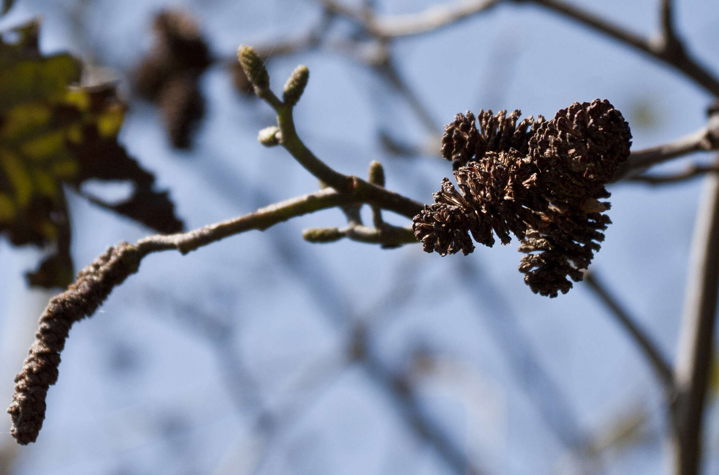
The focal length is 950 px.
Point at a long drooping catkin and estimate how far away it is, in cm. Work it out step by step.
Pixel: (59, 331)
Edges: (12, 432), (121, 242)
Span in pixels = sqrt((121 - 12)^2 + (432 - 242)^2) = 219 px
Real span: about 2.6 cm
Depth = focal length * real span / span in pixels = 950 * 2.6 / 219 = 11.3 cm
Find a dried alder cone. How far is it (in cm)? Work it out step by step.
Pixel: (529, 189)
Edges: (417, 237), (630, 144)
Span in pixels = sqrt((630 - 417)^2 + (237 - 144)^2) = 232 px
Real span: about 2.5 cm
Depth = focal length * real span / span in pixels = 950 * 2.5 / 232 = 10.2 cm
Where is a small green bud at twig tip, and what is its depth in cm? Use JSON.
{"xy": [253, 67], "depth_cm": 11.3}
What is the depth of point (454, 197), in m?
0.105
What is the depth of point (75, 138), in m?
0.168
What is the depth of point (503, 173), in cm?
10.3
